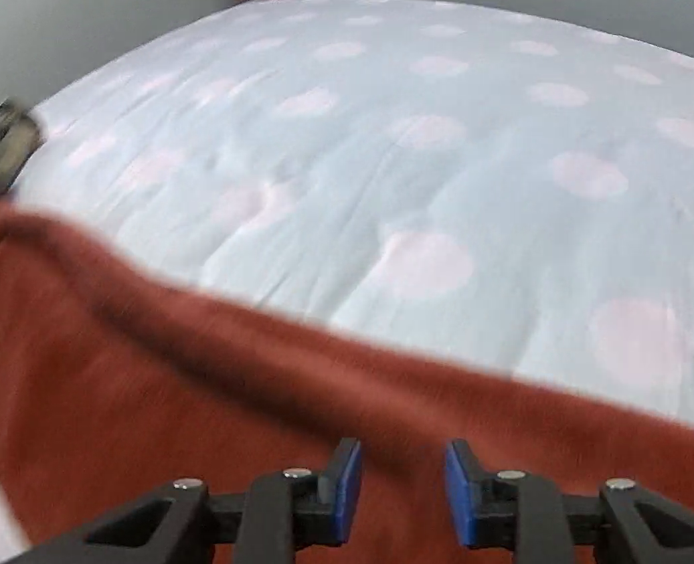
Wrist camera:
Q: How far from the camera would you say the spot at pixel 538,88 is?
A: 51.0 cm
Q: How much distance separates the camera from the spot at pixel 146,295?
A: 30.8 cm
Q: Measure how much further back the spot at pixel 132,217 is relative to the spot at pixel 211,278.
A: 7.6 cm
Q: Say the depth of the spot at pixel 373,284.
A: 30.7 cm
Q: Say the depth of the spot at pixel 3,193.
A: 50.1 cm
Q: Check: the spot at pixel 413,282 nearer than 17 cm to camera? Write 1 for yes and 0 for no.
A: 0
